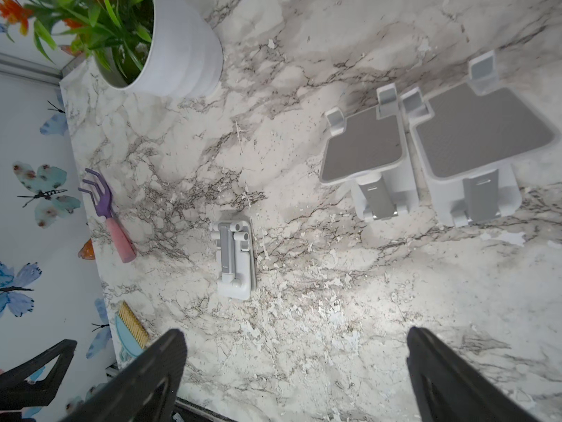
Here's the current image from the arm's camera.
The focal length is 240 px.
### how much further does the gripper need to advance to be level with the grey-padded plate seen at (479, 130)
10.2 cm

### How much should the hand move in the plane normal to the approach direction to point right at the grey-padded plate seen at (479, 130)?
right: 12.6 cm; up: 6.1 cm

